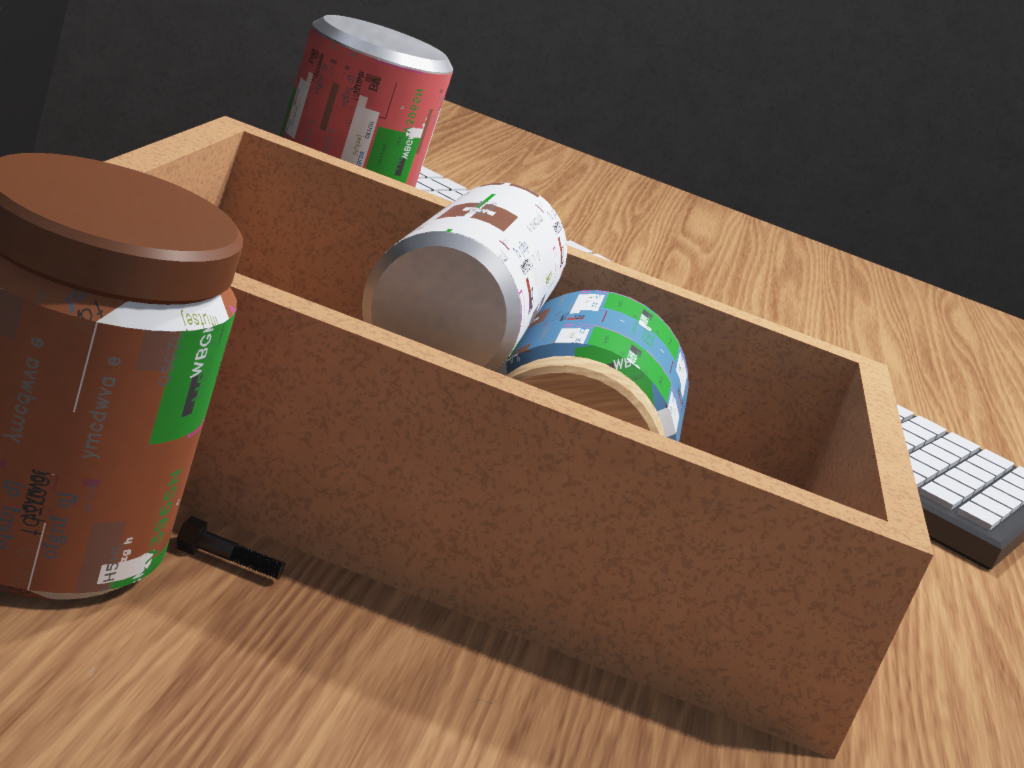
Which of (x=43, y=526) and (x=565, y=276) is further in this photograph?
(x=565, y=276)

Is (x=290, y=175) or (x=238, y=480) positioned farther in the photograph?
(x=290, y=175)

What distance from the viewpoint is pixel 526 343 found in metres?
0.54

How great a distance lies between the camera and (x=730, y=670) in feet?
1.56

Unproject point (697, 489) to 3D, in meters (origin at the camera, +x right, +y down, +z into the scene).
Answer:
(0.056, 0.032, 0.460)

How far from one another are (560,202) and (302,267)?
435mm

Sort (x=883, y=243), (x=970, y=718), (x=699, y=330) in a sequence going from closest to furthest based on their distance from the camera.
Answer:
(x=970, y=718) < (x=699, y=330) < (x=883, y=243)

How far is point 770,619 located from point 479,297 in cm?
13.6

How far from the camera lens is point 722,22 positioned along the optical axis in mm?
3923

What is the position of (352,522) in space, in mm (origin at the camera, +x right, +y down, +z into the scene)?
(-50, 43, 482)

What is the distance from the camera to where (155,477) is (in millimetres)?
412

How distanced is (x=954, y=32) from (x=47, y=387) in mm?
3993

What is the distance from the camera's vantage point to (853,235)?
4235 mm

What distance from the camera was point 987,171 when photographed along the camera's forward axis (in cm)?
423.2

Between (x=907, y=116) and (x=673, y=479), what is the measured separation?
3872 millimetres

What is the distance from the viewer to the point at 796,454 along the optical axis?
2.121 feet

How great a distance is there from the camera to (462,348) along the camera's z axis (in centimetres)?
50.0
